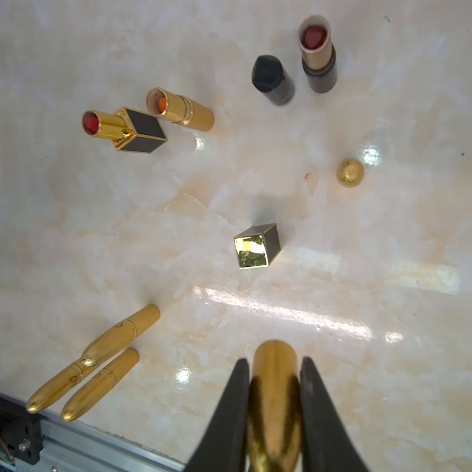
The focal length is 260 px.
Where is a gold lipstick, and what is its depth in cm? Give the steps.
Location: (168, 105)
Edge pixels: (175, 123), (184, 97)
Size in the image = sqrt((184 - 175)**2 + (123 - 97)**2) = 28 px
Real size ~ 1.8 cm
Distance from the camera = focal length * real size / size in the image = 260 * 1.8 / 28 = 16.7 cm
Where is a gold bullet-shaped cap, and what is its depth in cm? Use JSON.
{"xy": [92, 392], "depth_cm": 23.1}
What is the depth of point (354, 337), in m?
0.215
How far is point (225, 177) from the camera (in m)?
0.222
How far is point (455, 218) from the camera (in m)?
0.183
